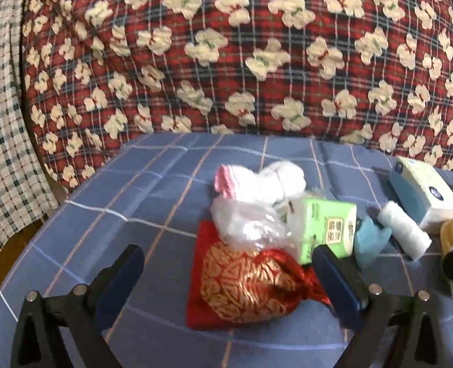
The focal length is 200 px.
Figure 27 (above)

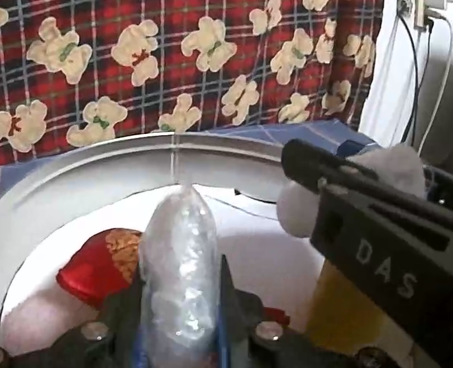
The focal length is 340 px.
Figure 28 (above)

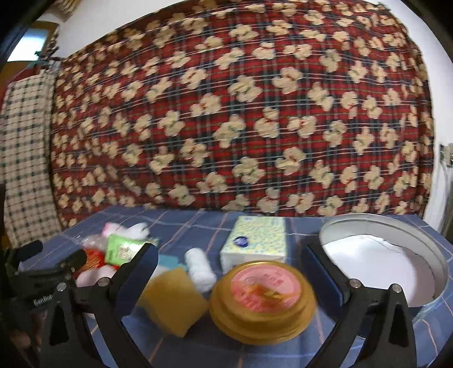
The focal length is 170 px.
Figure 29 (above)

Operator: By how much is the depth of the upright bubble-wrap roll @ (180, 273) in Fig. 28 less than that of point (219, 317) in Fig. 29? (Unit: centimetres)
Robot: 4.7cm.
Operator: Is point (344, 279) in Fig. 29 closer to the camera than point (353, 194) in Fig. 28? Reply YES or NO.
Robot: YES.
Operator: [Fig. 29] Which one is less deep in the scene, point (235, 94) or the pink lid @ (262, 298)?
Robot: The pink lid @ (262, 298).
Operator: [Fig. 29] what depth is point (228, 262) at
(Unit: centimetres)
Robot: 24.2cm.
